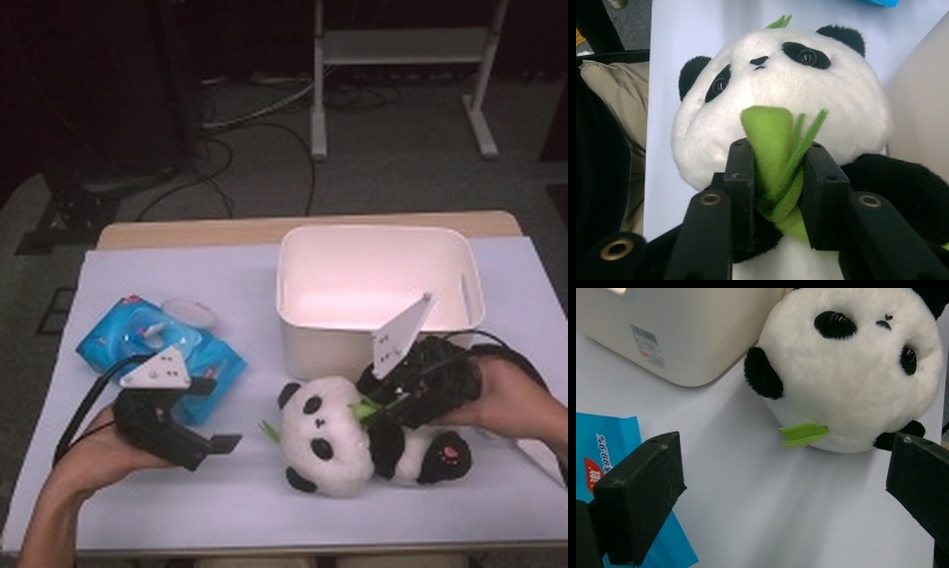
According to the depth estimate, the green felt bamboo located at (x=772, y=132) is 9 cm from the camera.
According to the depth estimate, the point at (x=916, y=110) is 18 cm from the camera.
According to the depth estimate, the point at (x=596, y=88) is 33 cm from the camera.
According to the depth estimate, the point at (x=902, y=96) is 19 cm from the camera.
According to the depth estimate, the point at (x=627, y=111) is 33 cm from the camera.
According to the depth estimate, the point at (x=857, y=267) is 7 cm from the camera.
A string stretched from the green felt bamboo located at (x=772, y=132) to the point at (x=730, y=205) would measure 3 cm.
